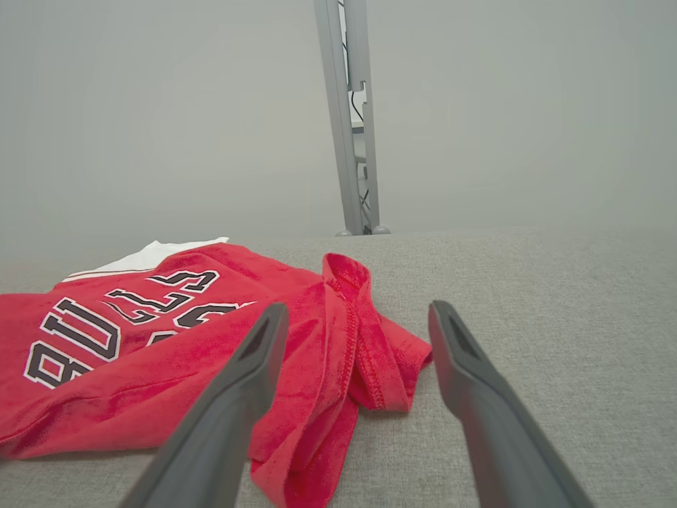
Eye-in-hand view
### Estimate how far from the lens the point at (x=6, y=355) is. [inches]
It's about 8.7 inches away.

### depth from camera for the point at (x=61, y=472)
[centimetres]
Maybe 17.4 centimetres.

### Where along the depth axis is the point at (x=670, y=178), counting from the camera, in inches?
The point at (x=670, y=178) sits about 22.1 inches away.

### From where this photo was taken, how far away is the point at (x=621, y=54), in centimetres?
Estimated at 50.1 centimetres.

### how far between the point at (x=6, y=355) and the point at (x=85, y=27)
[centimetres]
Looks like 57.1 centimetres.

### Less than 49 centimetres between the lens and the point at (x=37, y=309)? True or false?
True.

